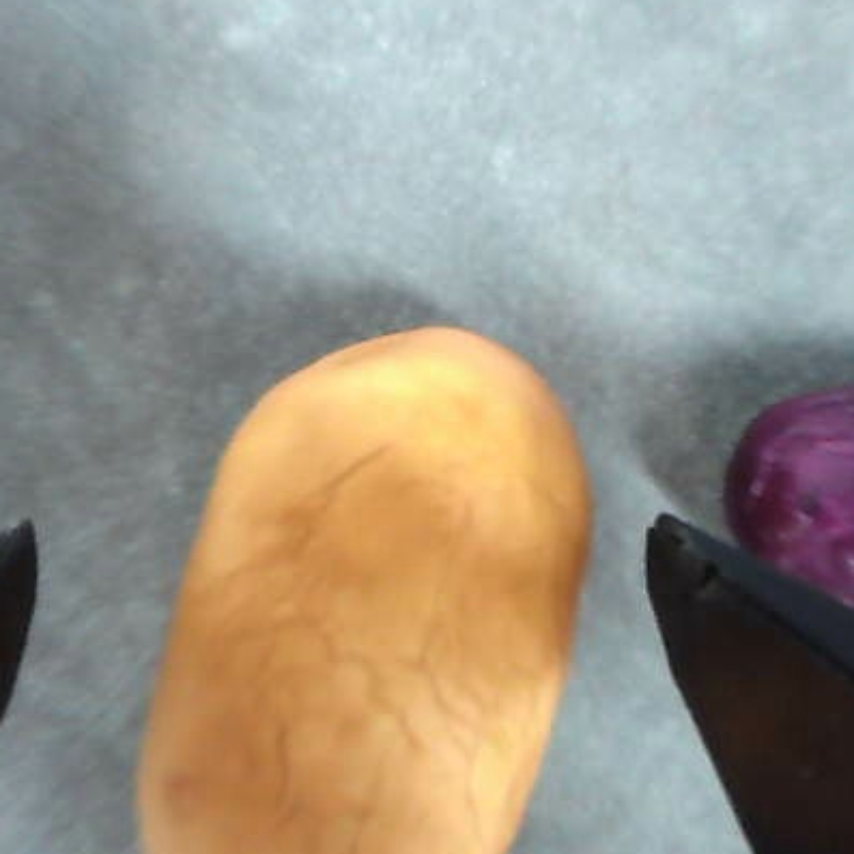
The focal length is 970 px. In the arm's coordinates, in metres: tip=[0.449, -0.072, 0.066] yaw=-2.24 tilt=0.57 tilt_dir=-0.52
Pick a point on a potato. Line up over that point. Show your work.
Potato: at (371, 611)
Spot straight below the gripper: (342, 551)
Offset right in the picture ≈ 0.004 m
Offset up in the picture ≈ -0.008 m
Picture right, in the arm's axes = (cos(yaw), sin(yaw)) = (cos(-2.24), sin(-2.24)) = (-0.620, -0.784)
Picture up, in the arm's axes = (-sin(yaw), cos(yaw)) = (0.784, -0.620)
Move = offset right × picture right + offset up × picture up = 0.004 × (-0.620, -0.784) + (-0.008) × (0.784, -0.620) = (-0.009, 0.002) m
New position = tip + move = (0.449, -0.072) + (-0.009, 0.002) = (0.440, -0.070) m
Distance to move = √((-0.009)² + 0.002²) = 0.009 m
Lined up before the move (within 0.02 m)? 0.009 < 0.02, so yes
